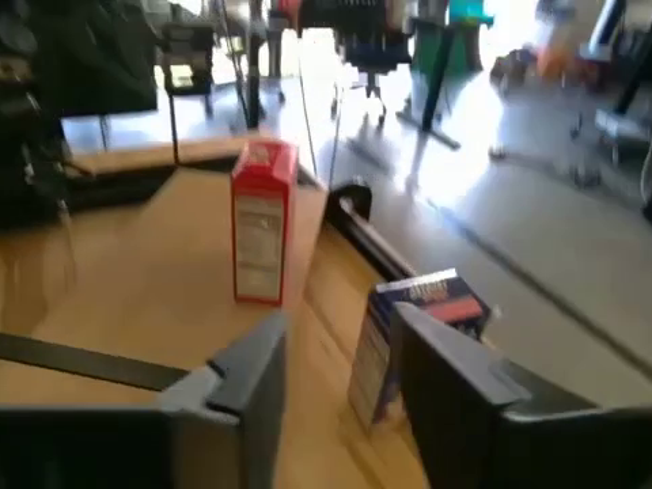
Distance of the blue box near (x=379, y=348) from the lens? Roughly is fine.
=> 30cm.
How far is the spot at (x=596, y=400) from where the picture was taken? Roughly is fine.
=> 148cm.
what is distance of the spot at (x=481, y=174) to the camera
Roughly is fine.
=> 279cm.
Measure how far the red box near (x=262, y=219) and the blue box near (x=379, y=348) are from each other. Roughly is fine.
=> 12cm.
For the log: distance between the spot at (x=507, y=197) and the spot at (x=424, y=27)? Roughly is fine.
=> 108cm.
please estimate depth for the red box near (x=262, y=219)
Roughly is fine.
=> 33cm.
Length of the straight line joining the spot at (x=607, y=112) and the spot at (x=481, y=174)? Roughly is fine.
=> 173cm.
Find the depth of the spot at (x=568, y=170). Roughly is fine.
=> 296cm.
